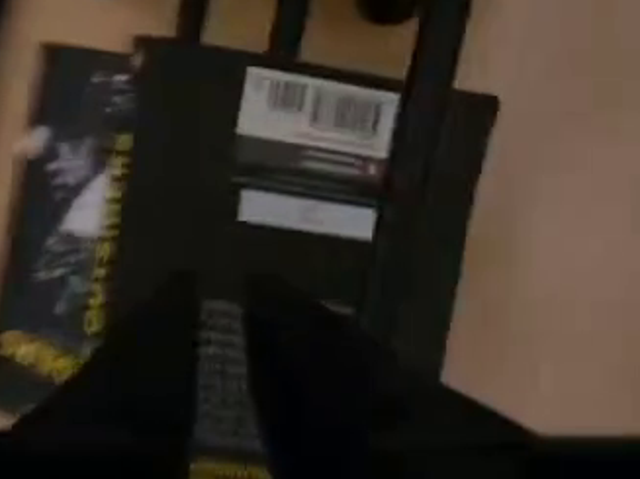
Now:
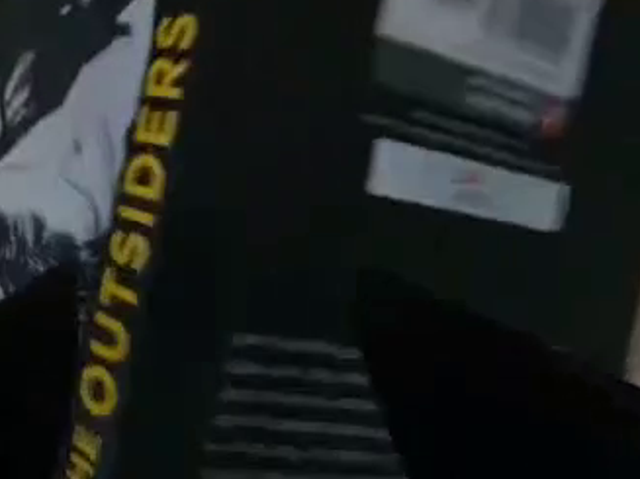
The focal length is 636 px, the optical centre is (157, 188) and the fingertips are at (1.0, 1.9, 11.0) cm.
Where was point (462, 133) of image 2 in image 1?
[300, 183]
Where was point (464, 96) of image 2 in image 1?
[301, 162]
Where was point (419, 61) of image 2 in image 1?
[267, 145]
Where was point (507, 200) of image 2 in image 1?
[337, 220]
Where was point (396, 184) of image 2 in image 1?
[257, 215]
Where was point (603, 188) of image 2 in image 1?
[418, 210]
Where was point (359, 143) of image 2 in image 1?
[228, 194]
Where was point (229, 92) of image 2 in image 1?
[154, 175]
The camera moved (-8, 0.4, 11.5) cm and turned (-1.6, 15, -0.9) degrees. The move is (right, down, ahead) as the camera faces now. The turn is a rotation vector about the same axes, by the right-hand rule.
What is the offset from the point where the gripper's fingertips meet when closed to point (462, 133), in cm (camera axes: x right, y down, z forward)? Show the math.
Match in image 1: (300, 183)
Lens distortion: small
With the camera's turn undone = (300, 183) rotated by (1.6, -15, 0.9) degrees = (131, 166)
Disparity in x = 131 − 462 = -331 px
Pixels from centre = 131 − 157 = -26 px
Depth = (focal length × move right − pixels from centre × move ahead) ÷ disparity = (636 × (-8) − (-26) × 11.5) ÷ (-331) = (-5088 − (-299)) ÷ (-331) = -4789 ÷ (-331) = 14.5 cm
Right of the camera = (x − centre x) × depth ÷ focal length = (462 − 157) × 14.5 ÷ 636 = 7.0 cm
Down from the camera = (y − centre y) × depth ÷ focal length = (133 − 188) × 14.5 ÷ 636 = -1.3 cm
From the fingertips = (right, down, depth) − fingertips = (7.0, -1.3, 14.5) − (1.0, 1.9, 11.0) = (6.0, -3.2, 3.5) cm
Between the fingers? no
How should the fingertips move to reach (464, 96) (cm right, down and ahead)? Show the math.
Match in image 1: (301, 162)
Lens distortion: small
With the camera's turn undone = (301, 162) rotated by (1.6, -15, 0.9) degrees = (133, 146)
Disparity in x = 133 − 464 = -331 px
Pixels from centre = 133 − 157 = -24 px
Depth = (focal length × move right − pixels from centre × move ahead) ÷ disparity = (636 × (-8) − (-24) × 11.5) ÷ (-331) = (-5088 − (-276)) ÷ (-331) = -4812 ÷ (-331) = 14.5 cm
Right of the camera = (x − centre x) × depth ÷ focal length = (464 − 157) × 14.5 ÷ 636 = 7.0 cm
Down from the camera = (y − centre y) × depth ÷ focal length = (96 − 188) × 14.5 ÷ 636 = -2.1 cm
From the fingertips = (right, down, depth) − fingertips = (7.0, -2.1, 14.5) − (1.0, 1.9, 11.0) = (6.0, -4.0, 3.5) cm
Between the fingers? no
